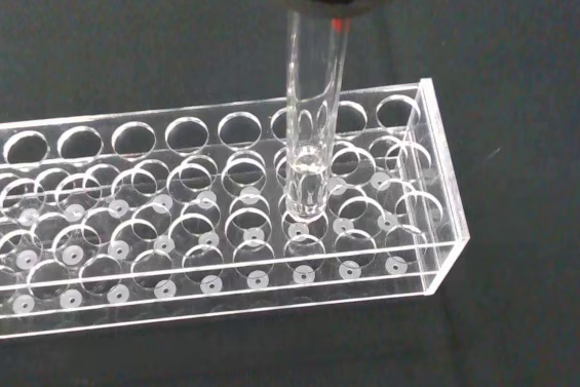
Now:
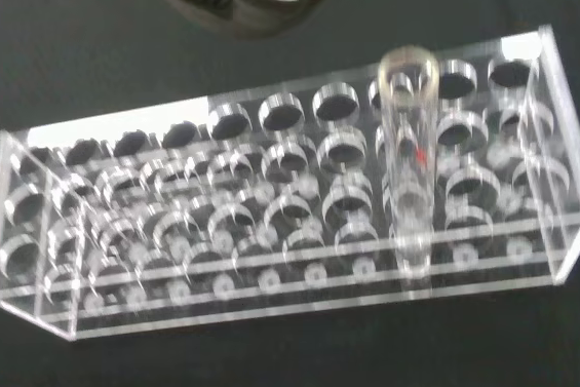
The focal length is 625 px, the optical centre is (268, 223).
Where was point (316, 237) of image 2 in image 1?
[215, 250]
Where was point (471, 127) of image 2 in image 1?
[359, 159]
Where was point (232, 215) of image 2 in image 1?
[131, 225]
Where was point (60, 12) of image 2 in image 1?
out of view
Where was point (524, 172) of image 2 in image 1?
[402, 200]
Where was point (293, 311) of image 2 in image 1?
[187, 320]
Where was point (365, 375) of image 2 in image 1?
[255, 381]
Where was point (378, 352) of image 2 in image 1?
[267, 360]
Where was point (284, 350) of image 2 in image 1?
[178, 358]
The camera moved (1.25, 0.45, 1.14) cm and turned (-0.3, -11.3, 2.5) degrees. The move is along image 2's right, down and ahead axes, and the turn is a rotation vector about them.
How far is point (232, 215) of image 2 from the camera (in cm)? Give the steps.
In image 1: (131, 225)
Lens distortion: small
Without the rotation = (131, 225) rotated by (0.3, 11.3, -2.5) degrees = (256, 225)
Shift in x = 256 - 232 = 24 px
Pixels from centre = 256 - 268 = -12 px
Depth = (focal length · move right - pixels from centre · move ahead) / shift = (625 · 1.25 - (-12) · 1.14) / 24 = (781.25 - (-13.68)) / 24 = 794.93 / 24 = 33.1 cm
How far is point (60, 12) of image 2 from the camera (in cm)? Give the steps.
In image 1: out of view, so can't triangulate
Depth by eye ≈ 43.7 cm
